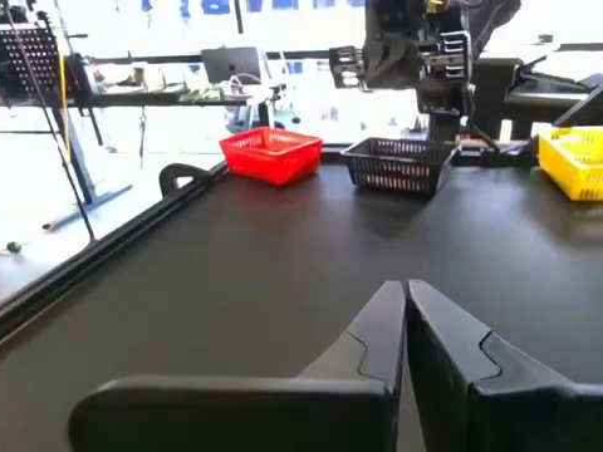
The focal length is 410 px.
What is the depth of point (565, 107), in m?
0.899
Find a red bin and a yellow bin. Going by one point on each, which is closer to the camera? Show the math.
Red bin: pixel (271, 156), depth ≈ 62.2 cm
Yellow bin: pixel (602, 168), depth ≈ 52.3 cm
Compare the depths: 52.3 < 62.2
Closer to the camera: yellow bin
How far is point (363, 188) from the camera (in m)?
0.626
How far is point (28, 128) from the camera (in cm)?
329.0
